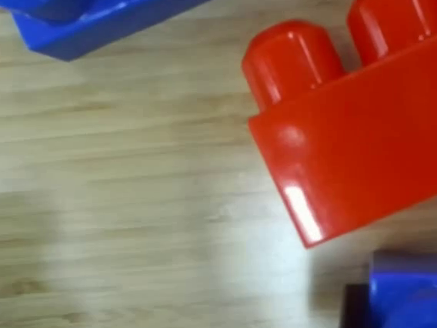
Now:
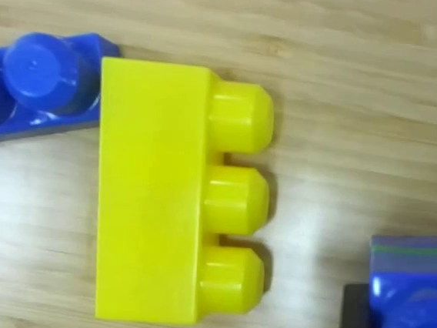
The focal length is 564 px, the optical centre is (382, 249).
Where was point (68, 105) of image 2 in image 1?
out of view
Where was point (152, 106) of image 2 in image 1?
out of view
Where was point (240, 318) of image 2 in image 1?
out of view
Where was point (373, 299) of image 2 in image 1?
on the gripper
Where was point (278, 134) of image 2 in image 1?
out of view
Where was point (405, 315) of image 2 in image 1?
moved
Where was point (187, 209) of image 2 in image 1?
out of view
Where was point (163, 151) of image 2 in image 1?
out of view
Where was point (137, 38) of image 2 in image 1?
out of view
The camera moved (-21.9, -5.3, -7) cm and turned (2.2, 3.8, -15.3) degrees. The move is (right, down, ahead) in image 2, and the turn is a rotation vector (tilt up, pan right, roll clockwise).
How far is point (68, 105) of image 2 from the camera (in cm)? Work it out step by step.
In image 1: out of view, so can't triangulate
Estimated depth: about 20.5 cm
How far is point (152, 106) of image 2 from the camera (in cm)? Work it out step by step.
In image 1: out of view, so can't triangulate
Estimated depth: about 20.6 cm
